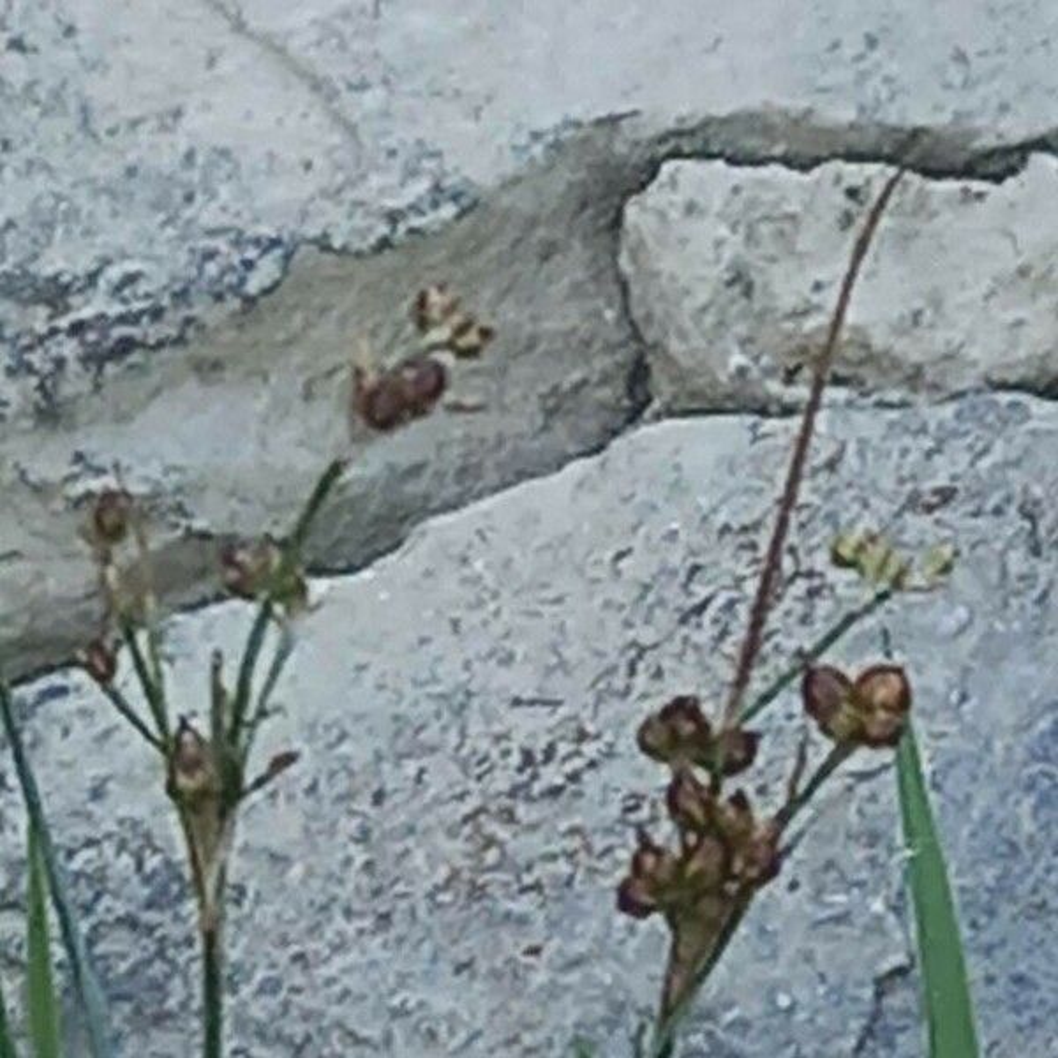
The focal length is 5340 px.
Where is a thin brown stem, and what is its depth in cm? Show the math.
Pixel: (797, 461)
Opposite edges: (729, 725), (898, 170)
Apparent size = √((898 − 729)² + (725 − 170)²) = 580 px
Actual size ≈ 3.4 cm
Depth = focal length × actual size ÷ apparent size = 5340 × 3.4 ÷ 580 = 31.3 cm
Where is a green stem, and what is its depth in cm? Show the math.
Pixel: (813, 655)
Opposite edges: (739, 720), (889, 588)
Apparent size = √((889 − 739)² + (720 − 588)²) = 200 px
Actual size ≈ 1.2 cm
Depth = focal length × actual size ÷ apparent size = 5340 × 1.2 ÷ 200 = 32.0 cm
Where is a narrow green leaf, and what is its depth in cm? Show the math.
Pixel: (935, 914)
Opposite edges: (907, 730), (956, 1055)
Apparent size = √((956 − 907)² + (1055 − 730)²) = 329 px
Actual size ≈ 2.1 cm
Depth = focal length × actual size ÷ apparent size = 5340 × 2.1 ÷ 329 = 34.1 cm
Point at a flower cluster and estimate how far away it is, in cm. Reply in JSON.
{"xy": [700, 856], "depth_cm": 29.6}
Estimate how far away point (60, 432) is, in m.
0.448
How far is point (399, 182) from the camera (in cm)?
45.1
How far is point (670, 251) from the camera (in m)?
0.454
